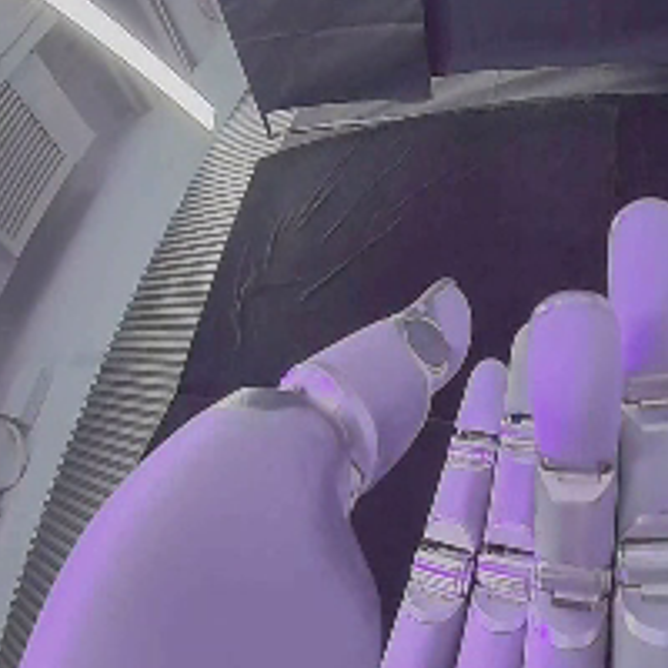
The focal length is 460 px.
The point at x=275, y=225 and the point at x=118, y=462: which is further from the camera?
The point at x=275, y=225.
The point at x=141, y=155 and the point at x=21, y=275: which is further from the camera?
The point at x=141, y=155.
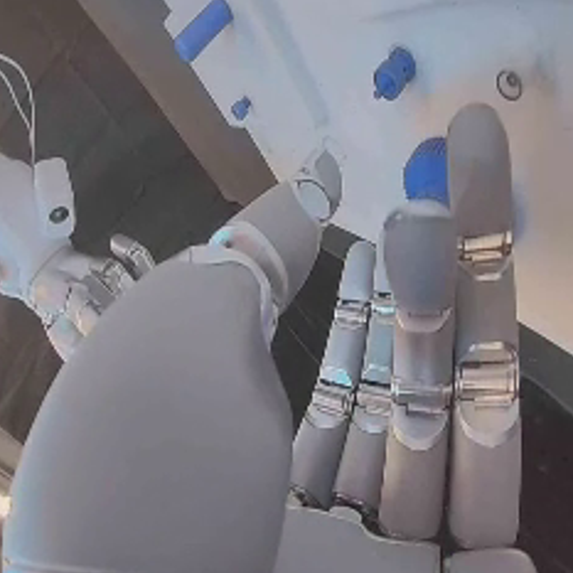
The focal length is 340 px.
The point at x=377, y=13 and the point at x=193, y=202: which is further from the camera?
The point at x=193, y=202.
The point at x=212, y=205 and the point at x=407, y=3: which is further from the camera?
The point at x=212, y=205.
